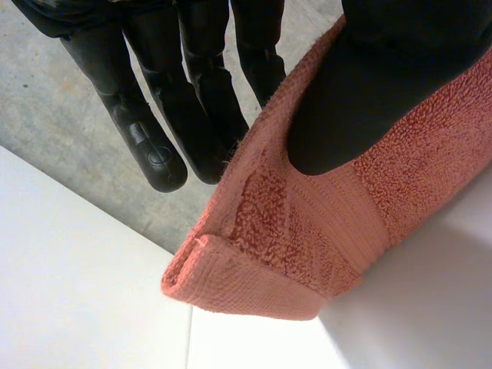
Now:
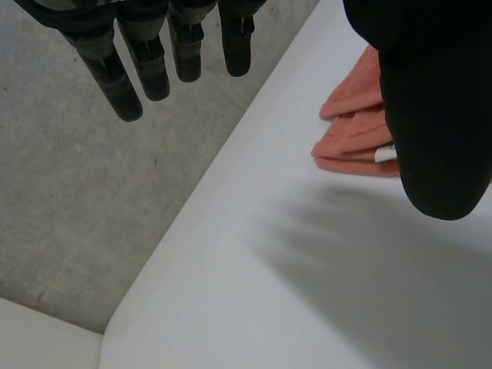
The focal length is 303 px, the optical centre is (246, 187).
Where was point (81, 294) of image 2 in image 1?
[180, 228]
